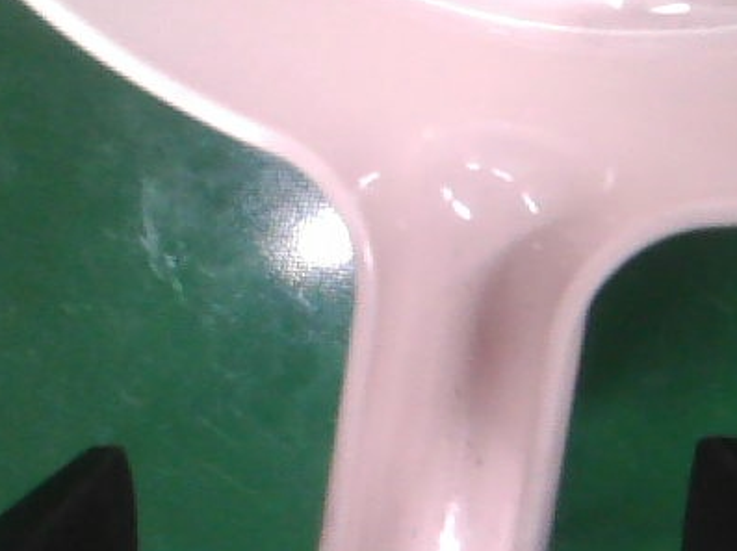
1. What's the 3D distance point x=290, y=41 to point x=568, y=373? Roughly is fine.
7 centimeters.
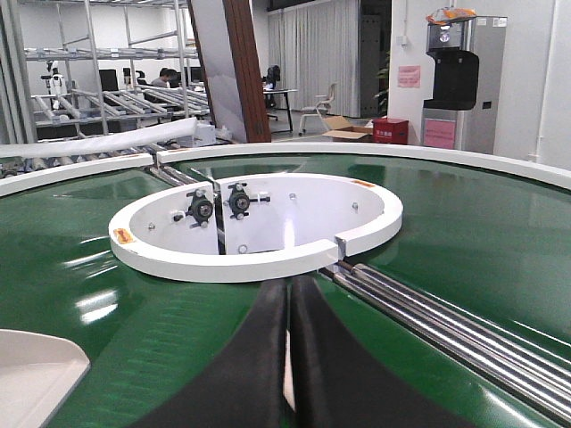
2. What's the 3D distance point x=208, y=15 to point x=228, y=323? Roughly is fine.
190 centimeters.
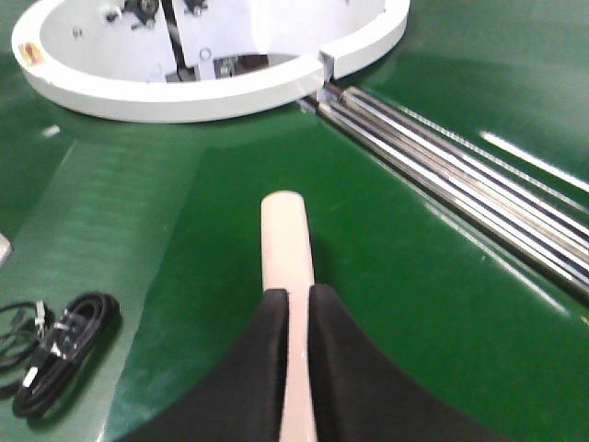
3. What's the 3D distance point x=121, y=62 to point x=296, y=107? Roughly is fine.
49 centimeters.
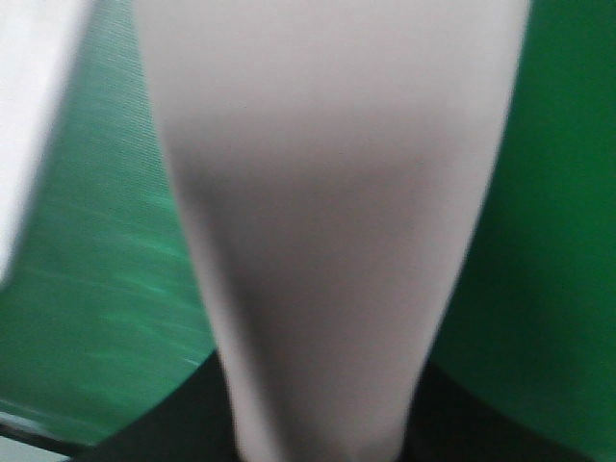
4. What's the 3D distance point x=349, y=39 to point x=182, y=445? Roughly is fine.
6 centimeters.
